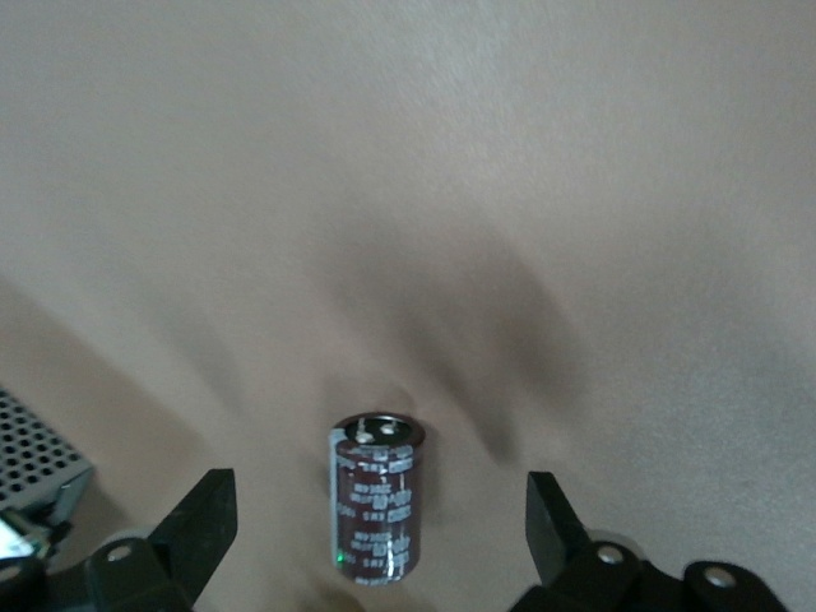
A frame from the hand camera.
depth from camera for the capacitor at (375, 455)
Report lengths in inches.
about 5.8 inches
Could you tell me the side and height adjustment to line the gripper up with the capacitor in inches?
0.0 inches left; 0.8 inches up
